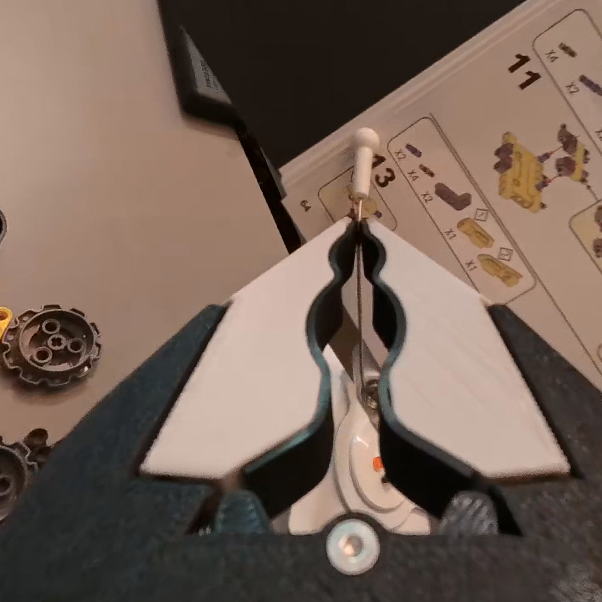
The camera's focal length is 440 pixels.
Could you estimate how far the white book stand at pixel (362, 465) is from the camera? (in centimetres) About 31.2 cm.
Hey, which is nearer the camera, point (117, 552) or point (28, 246)? That would be point (117, 552).
Is point (191, 165) nearer to the point the photo was taken from than point (56, 424)? no
please estimate depth for point (522, 124)
(in centimetres) About 13.6 cm from the camera.
Quick one: point (412, 43) or point (200, 104), which is farther out from the camera? Point (200, 104) lies farther out.
What's the 3D distance point (28, 246) to the white book stand at pixel (362, 465)? (in centimetres) About 23.8 cm apart.
Quick check: how far is point (522, 124) from point (200, 104)? (in centimetres) Approximately 26.4 cm.
